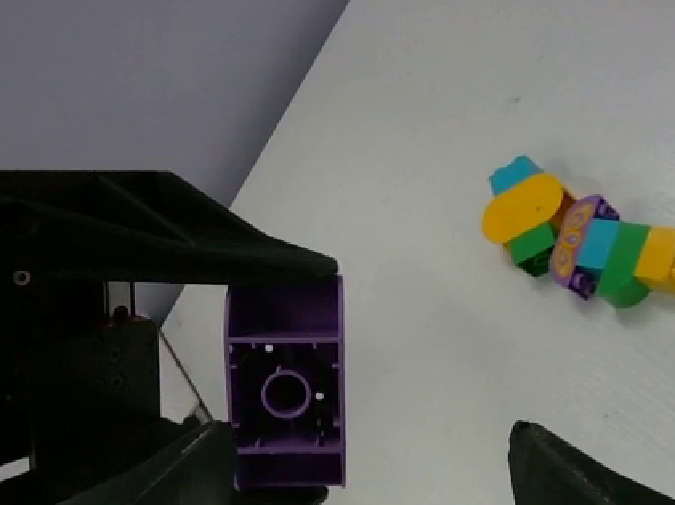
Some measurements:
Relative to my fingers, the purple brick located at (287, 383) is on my left.
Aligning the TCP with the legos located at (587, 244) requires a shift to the right.
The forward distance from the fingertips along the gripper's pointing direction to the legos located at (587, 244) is 227 mm.
